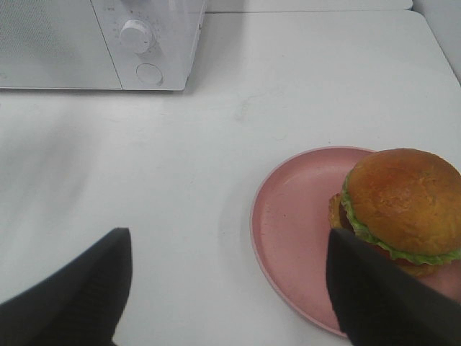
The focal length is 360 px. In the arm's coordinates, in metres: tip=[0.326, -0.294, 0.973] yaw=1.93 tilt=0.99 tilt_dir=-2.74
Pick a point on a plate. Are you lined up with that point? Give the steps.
Plate: pixel (289, 238)
Spot straight below the gripper: below the picture
Offset right in the picture ≈ 0.053 m
Offset up in the picture ≈ 0.107 m
Picture right, in the arm's axes = (cos(yaw), sin(yaw)) = (cos(1.93), sin(1.93)) = (-0.352, 0.936)
Picture up, in the arm's axes = (-sin(yaw), cos(yaw)) = (-0.936, -0.352)
Move = offset right * picture right + offset up * picture up = 0.053 * (-0.352, 0.936) + 0.107 * (-0.936, -0.352) = (-0.119, 0.012) m
Goal = tip + move = (0.326, -0.294) + (-0.119, 0.012) = (0.207, -0.282) m
Length of the move = sqrt((-0.119)^2 + 0.012^2) = 0.120 m
Lined up (within 0.02 m)? 0.120 >= 0.02, so no
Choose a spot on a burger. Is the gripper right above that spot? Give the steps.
Burger: pixel (400, 206)
Spot straight below the gripper: below the picture
Offset right in the picture ≈ 0.127 m
Offset up in the picture ≈ 0.089 m
Picture right, in the arm's axes = (cos(yaw), sin(yaw)) = (cos(1.93), sin(1.93)) = (-0.352, 0.936)
Picture up, in the arm's axes = (-sin(yaw), cos(yaw)) = (-0.936, -0.352)
Move = offset right * picture right + offset up * picture up = 0.127 * (-0.352, 0.936) + 0.089 * (-0.936, -0.352) = (-0.128, 0.088) m
Goal = tip + move = (0.326, -0.294) + (-0.128, 0.088) = (0.198, -0.206) m
Length of the move = sqrt((-0.128)^2 + 0.088^2) = 0.155 m
Lined up (within 0.02 m)? 0.155 >= 0.02, so no
